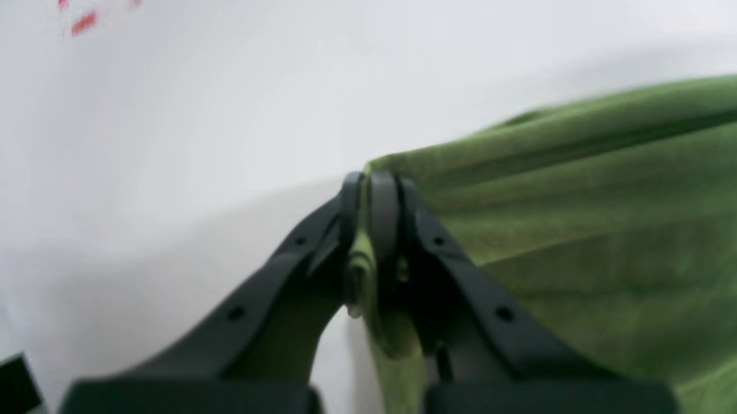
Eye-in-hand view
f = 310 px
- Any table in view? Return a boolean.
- true
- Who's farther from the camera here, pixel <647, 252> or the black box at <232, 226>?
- not in frame
